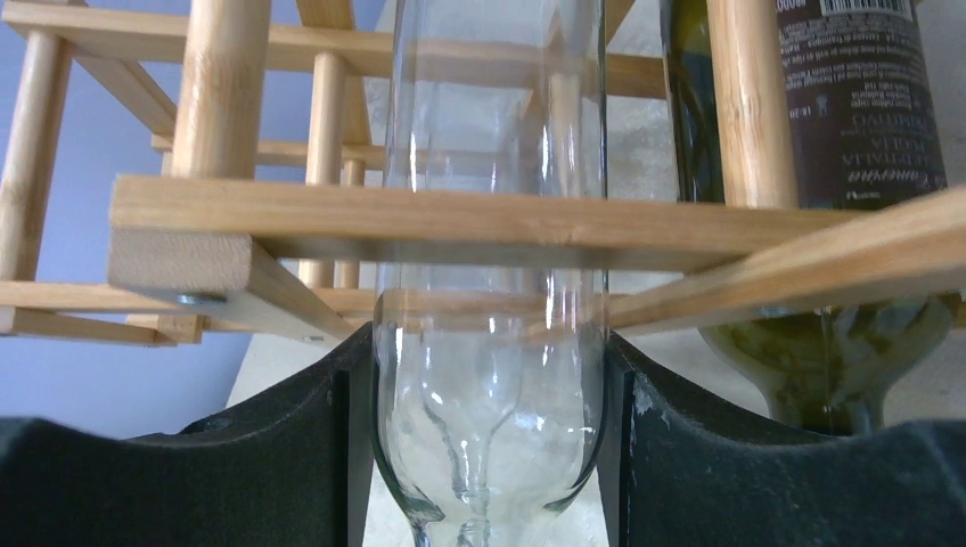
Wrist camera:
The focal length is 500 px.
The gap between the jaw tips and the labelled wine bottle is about 0.099 meters.
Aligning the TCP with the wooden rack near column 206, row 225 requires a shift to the left.
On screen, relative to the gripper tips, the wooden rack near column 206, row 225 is higher.
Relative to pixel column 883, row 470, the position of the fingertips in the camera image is higher.
